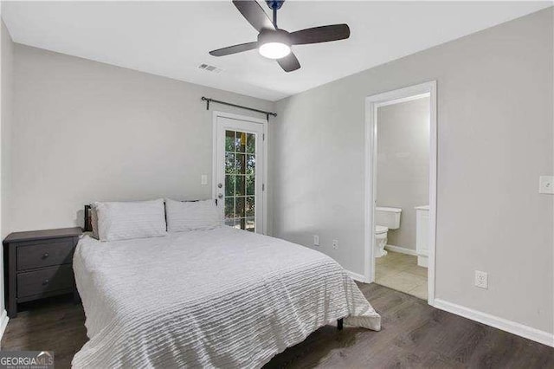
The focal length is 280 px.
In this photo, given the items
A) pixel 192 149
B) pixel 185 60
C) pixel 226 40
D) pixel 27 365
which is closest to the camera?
pixel 27 365

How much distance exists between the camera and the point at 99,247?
7.62 feet

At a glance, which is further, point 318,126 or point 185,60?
point 318,126

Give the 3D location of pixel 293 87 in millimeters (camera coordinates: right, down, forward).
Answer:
(228, -1314, 3805)

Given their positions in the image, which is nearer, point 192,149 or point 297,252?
point 297,252

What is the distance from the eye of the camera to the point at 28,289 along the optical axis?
2383 mm

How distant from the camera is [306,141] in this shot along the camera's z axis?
13.0 ft

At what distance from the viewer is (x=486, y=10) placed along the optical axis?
6.80 ft

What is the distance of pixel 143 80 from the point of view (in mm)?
3281

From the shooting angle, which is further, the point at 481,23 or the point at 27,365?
the point at 481,23

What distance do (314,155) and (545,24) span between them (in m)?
2.42

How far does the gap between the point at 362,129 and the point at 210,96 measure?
6.72ft

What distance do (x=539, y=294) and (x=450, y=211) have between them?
0.82 metres

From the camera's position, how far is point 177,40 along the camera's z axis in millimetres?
2525

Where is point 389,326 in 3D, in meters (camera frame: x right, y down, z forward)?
(0.90, 1.14, 2.26)

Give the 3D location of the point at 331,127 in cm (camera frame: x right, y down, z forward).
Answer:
(70, -73, 361)

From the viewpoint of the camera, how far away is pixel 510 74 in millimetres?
2205

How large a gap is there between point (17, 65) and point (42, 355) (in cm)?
252

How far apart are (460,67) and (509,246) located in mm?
1542

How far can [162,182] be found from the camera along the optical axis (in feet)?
11.3

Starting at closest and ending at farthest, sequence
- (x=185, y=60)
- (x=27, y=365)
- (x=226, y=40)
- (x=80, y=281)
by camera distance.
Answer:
(x=27, y=365), (x=80, y=281), (x=226, y=40), (x=185, y=60)

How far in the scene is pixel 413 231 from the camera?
4484 mm

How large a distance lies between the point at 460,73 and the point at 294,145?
2.20m
